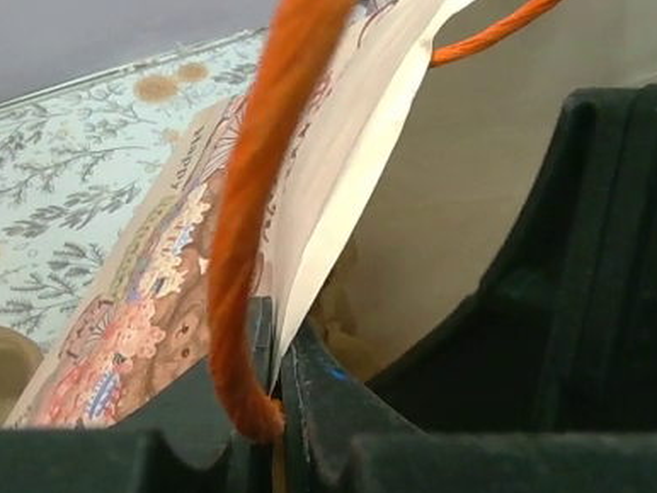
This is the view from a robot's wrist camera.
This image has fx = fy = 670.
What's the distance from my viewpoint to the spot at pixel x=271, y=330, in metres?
Roughly 0.122 metres from the viewpoint.
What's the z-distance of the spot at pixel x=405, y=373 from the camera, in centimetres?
That's 16.0 centimetres.
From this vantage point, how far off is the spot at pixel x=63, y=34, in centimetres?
I'd estimate 58.7 centimetres.
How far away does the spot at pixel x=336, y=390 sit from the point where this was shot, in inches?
Somewhere near 3.7 inches.
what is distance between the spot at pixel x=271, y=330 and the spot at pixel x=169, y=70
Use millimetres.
552 millimetres or so.
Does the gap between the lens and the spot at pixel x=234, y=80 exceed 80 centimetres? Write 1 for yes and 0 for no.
0
